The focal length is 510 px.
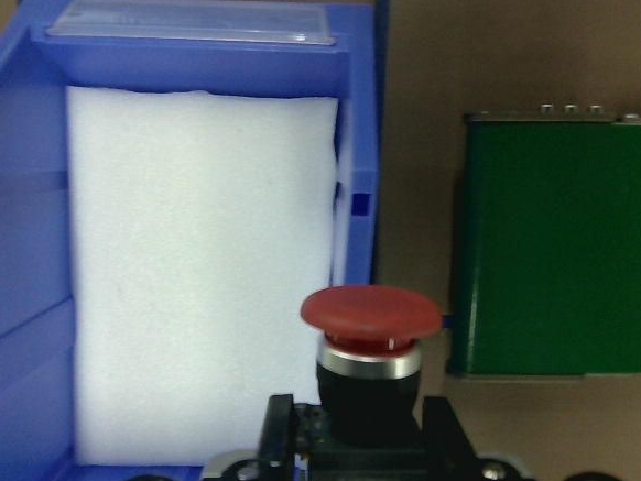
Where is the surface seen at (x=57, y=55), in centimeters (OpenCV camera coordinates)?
(-15.0, -10.6, 29.3)

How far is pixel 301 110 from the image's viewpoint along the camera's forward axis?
32.4cm

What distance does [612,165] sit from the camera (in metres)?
0.295

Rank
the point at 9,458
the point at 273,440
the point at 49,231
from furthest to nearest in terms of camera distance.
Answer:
the point at 49,231
the point at 9,458
the point at 273,440

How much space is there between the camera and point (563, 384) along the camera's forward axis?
0.392m

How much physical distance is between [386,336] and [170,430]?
0.927 ft

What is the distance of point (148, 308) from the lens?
1.127 ft

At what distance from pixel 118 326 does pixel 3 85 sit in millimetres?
163

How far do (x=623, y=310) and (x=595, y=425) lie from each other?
5.45 inches

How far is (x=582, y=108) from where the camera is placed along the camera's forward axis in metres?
0.355

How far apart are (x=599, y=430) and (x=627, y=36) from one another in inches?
11.61

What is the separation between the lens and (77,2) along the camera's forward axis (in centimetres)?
29.4

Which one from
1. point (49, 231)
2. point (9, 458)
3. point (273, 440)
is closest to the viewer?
point (273, 440)

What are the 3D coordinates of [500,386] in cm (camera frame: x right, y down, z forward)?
(13.9, 11.3, 39.1)

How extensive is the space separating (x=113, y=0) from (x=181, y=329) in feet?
0.678

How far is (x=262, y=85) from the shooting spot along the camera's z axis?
0.315 meters

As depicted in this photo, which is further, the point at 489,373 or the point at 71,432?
the point at 71,432

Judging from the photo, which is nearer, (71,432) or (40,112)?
(40,112)

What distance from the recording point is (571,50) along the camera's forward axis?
0.349 metres

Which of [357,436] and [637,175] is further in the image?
[637,175]

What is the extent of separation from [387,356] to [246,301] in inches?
8.91

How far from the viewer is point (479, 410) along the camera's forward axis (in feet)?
1.294

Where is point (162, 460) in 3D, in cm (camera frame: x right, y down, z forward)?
(-11.1, 15.5, 35.9)
